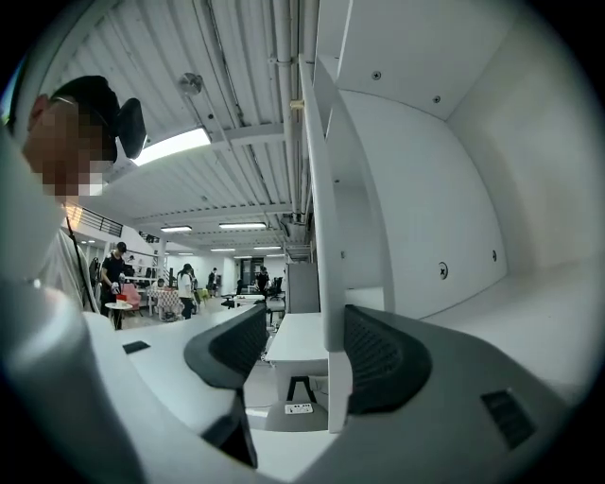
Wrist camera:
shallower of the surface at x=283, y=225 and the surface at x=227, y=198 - The surface at x=227, y=198.
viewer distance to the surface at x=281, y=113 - 4.0 ft.
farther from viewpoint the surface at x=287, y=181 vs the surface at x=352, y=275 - The surface at x=287, y=181.
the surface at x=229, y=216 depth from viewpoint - 10.2 ft.
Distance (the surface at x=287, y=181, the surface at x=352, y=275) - 7.6 ft.
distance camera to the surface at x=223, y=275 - 13.1 ft.
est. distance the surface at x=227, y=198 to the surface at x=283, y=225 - 5.1 ft.
